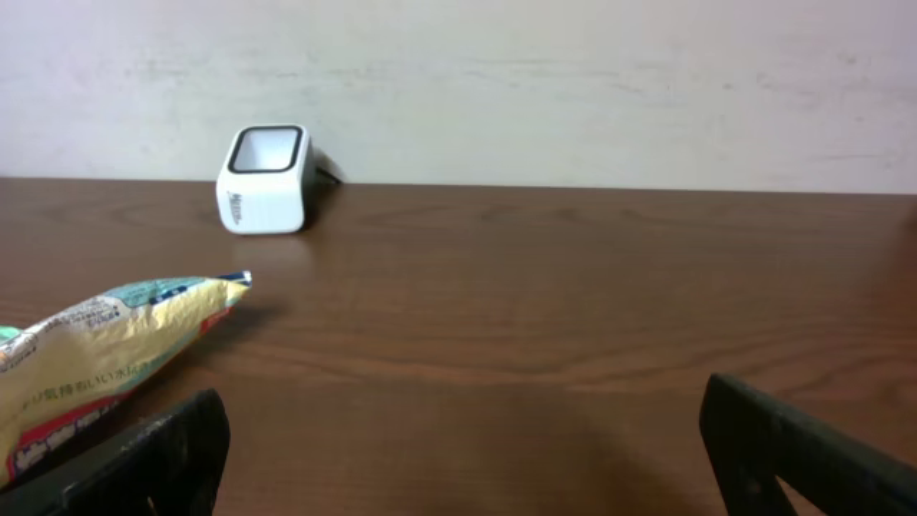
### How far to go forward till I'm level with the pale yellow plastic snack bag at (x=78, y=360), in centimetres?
13 cm.

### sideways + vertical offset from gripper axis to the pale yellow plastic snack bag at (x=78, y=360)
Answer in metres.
Left: 0.20 m; down: 0.08 m.

